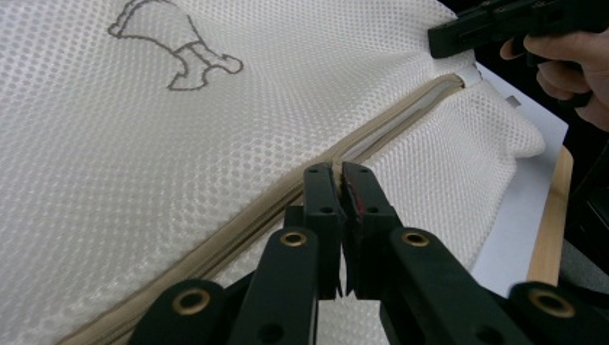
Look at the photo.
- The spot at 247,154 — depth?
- About 5.4 inches.
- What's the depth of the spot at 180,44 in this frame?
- About 7.9 inches.
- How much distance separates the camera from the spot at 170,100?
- About 7.0 inches.
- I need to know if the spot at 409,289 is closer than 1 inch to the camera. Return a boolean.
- False
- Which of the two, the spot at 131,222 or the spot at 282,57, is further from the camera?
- The spot at 282,57.
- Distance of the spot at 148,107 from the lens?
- About 6.7 inches.
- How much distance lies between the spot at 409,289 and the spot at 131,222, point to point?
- About 3.9 inches.
